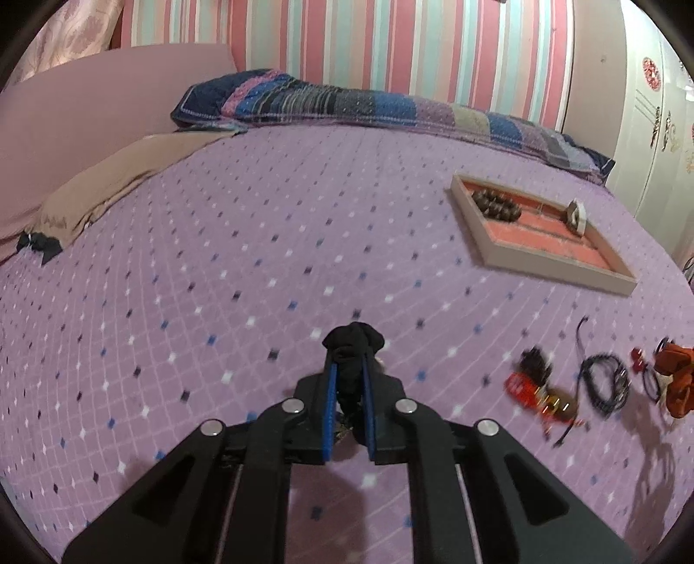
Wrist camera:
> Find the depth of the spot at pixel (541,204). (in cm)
42.9 cm
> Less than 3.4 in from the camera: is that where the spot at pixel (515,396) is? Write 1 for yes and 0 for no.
0
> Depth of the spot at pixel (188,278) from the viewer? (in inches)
9.4 in
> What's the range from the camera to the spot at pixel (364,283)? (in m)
0.251 m
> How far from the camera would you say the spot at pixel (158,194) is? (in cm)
42.4 cm
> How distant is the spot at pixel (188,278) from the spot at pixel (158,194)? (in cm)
34.2 cm
